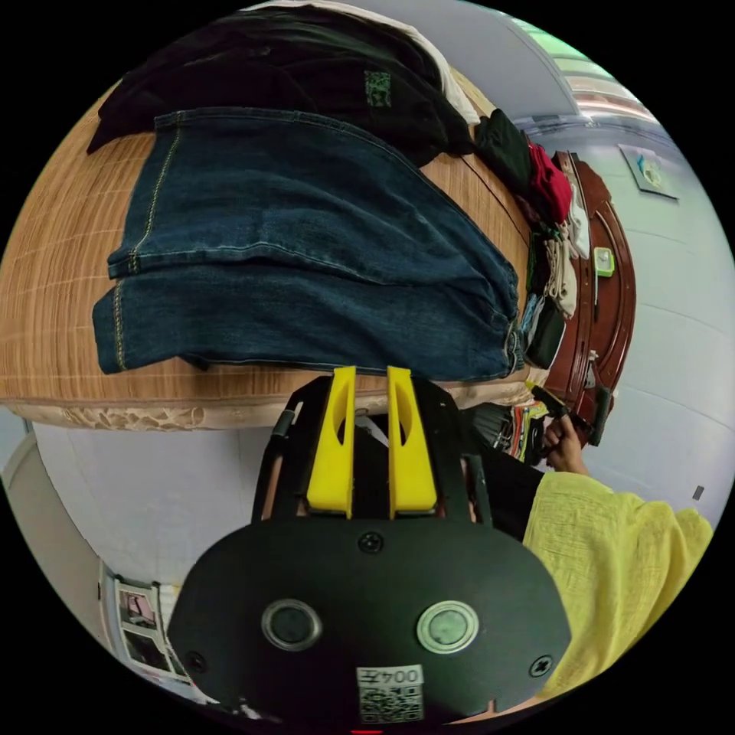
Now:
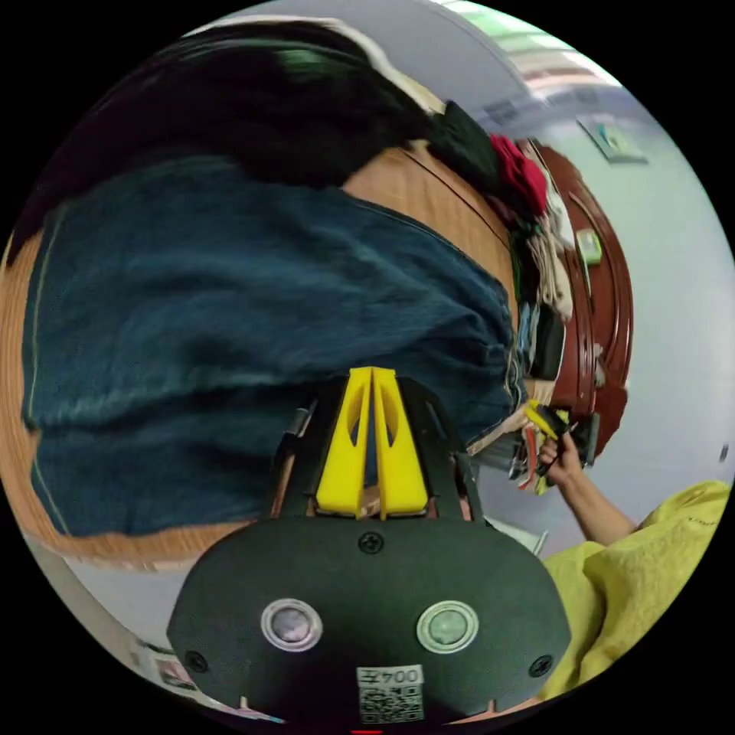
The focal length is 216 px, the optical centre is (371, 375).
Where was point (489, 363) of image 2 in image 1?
[493, 324]
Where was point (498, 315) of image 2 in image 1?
[505, 291]
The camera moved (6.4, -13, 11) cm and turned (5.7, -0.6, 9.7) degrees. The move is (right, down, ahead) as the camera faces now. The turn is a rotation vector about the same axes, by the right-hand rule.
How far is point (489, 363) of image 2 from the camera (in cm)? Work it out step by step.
Match in image 1: (493, 324)
Lens distortion: too large to triangulate
Estimated depth ≈ 49.1 cm
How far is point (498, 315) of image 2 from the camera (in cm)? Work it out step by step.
Match in image 1: (505, 291)
Lens distortion: too large to triangulate
Estimated depth ≈ 49.9 cm
